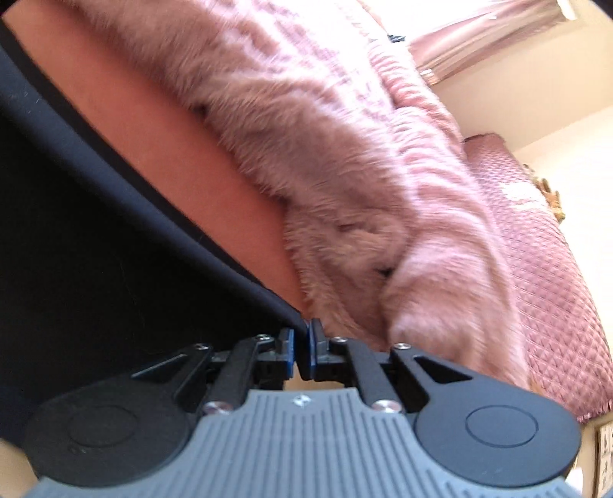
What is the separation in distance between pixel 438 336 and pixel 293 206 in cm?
17.5

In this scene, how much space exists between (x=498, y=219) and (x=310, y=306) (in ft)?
4.38

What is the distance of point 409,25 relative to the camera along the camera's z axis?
1.45 metres

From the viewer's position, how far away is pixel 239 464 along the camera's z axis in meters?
0.04

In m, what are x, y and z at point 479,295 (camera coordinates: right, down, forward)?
(0.141, 0.029, 0.199)

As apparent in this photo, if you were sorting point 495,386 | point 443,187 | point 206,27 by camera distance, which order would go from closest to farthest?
1. point 495,386
2. point 206,27
3. point 443,187

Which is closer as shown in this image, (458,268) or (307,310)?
(458,268)

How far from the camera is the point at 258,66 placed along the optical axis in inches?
8.58

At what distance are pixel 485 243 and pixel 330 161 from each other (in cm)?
16.7

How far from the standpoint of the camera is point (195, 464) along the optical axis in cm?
3.8

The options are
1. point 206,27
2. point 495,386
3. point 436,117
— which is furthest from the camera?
point 436,117

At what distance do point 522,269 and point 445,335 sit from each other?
1095 millimetres

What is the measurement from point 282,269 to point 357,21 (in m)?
1.83

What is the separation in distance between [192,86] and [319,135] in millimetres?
126

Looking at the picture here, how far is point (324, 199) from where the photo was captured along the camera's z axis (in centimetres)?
25.9

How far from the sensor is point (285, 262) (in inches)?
10.81

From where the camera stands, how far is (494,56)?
3.910ft

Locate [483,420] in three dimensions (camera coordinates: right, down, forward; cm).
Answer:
(4.0, 3.6, 4.6)

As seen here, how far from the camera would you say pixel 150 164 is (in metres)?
0.20

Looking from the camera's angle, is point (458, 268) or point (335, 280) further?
point (335, 280)

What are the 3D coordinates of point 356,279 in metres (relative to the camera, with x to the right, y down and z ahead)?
(0.049, 0.019, 0.262)

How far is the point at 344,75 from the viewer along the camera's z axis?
0.56 m

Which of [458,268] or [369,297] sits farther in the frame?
[369,297]
